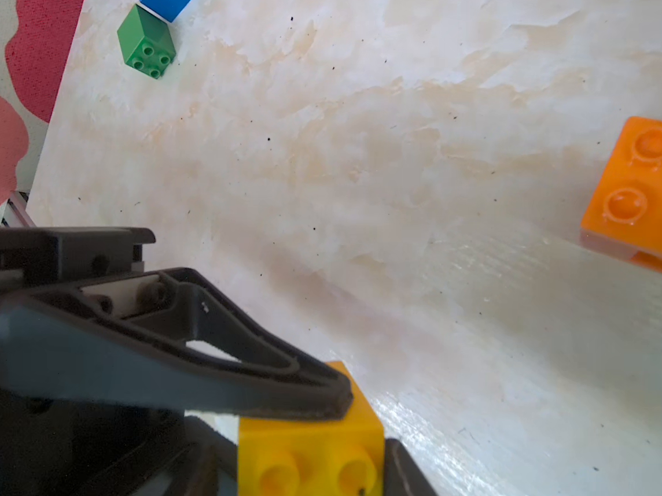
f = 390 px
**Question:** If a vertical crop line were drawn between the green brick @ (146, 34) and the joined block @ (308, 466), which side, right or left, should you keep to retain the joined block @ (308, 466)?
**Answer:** right

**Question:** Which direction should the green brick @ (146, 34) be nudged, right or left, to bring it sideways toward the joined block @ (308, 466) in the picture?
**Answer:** right

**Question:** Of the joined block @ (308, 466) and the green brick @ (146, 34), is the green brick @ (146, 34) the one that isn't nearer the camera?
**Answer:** yes

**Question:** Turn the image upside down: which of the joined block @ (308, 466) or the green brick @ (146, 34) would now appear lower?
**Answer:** the green brick

